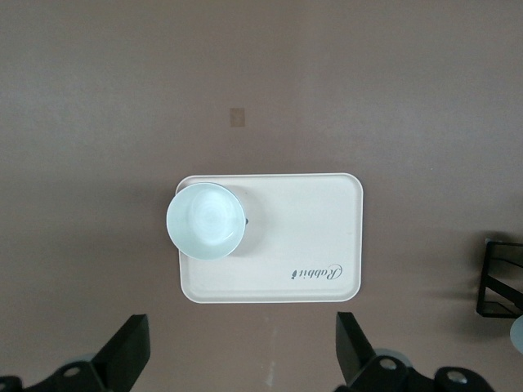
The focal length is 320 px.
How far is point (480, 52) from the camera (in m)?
0.490
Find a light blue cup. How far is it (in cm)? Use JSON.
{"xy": [206, 216], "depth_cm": 51.7}
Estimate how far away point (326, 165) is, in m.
0.520
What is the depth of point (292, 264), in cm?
54.4
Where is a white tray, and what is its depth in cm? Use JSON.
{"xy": [298, 252], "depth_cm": 54.1}
